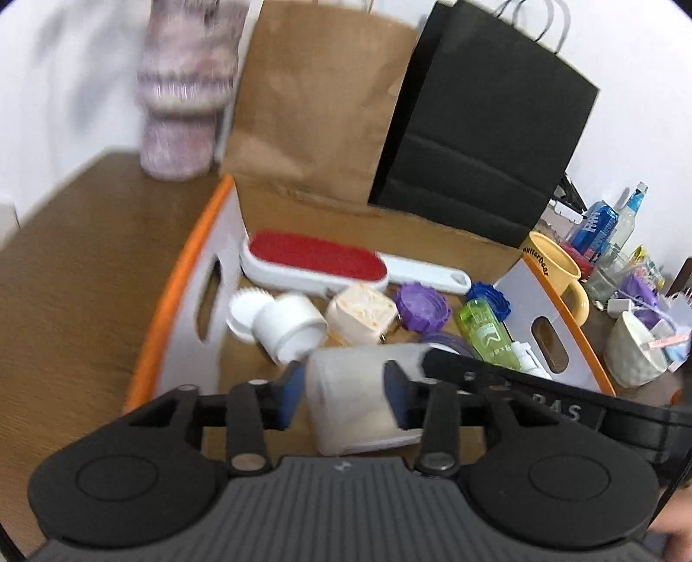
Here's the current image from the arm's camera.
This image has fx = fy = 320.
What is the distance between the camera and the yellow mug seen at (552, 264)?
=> 33.7 centimeters
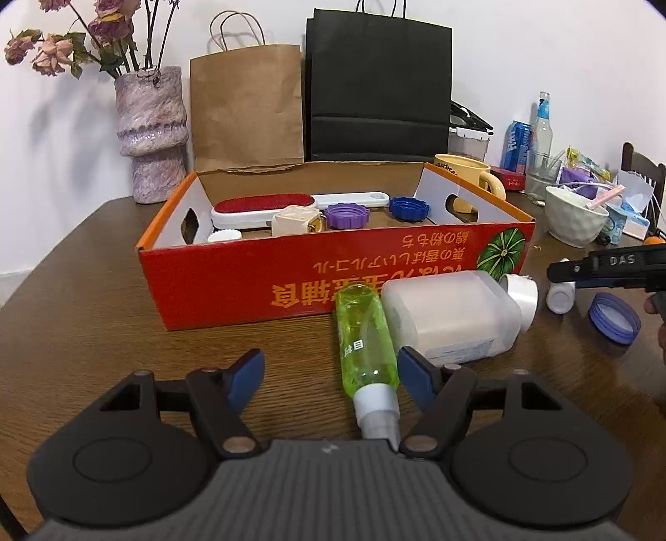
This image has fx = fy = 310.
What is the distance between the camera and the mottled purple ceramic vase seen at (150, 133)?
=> 39.9 centimeters
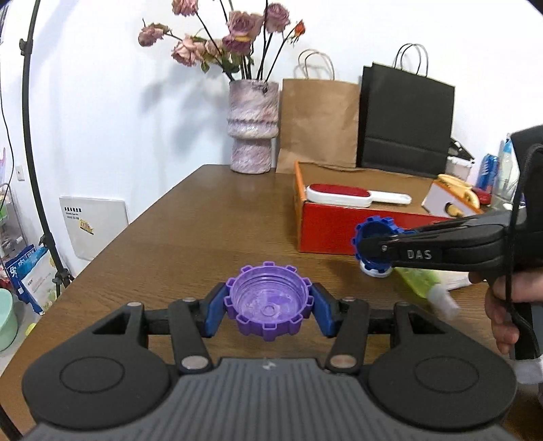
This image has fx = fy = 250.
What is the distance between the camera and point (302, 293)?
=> 14.4 centimeters
